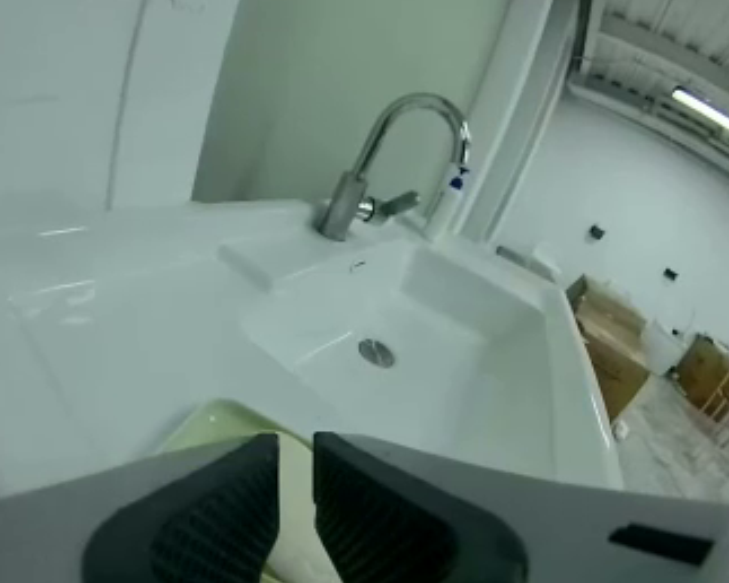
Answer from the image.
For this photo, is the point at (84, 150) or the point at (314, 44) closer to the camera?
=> the point at (84, 150)
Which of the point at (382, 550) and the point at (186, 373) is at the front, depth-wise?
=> the point at (382, 550)
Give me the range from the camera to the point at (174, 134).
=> 28.5 centimetres
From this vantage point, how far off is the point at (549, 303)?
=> 79.6 centimetres
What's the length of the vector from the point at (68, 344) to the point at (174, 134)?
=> 22.5 centimetres
